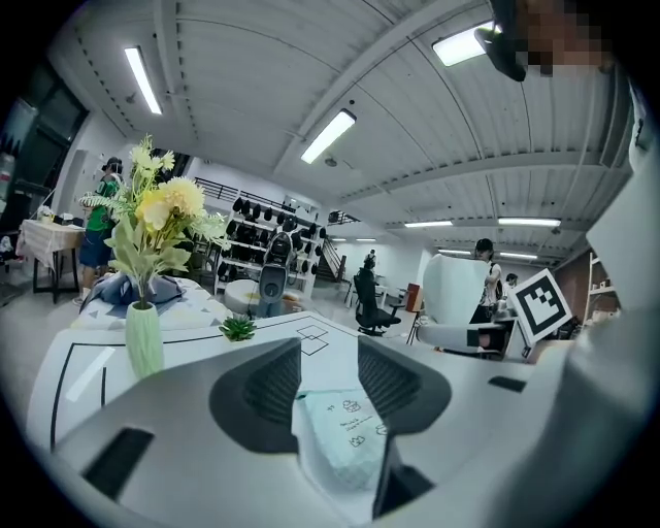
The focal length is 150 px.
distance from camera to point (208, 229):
22 cm
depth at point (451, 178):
184 cm
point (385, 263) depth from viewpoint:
494 cm
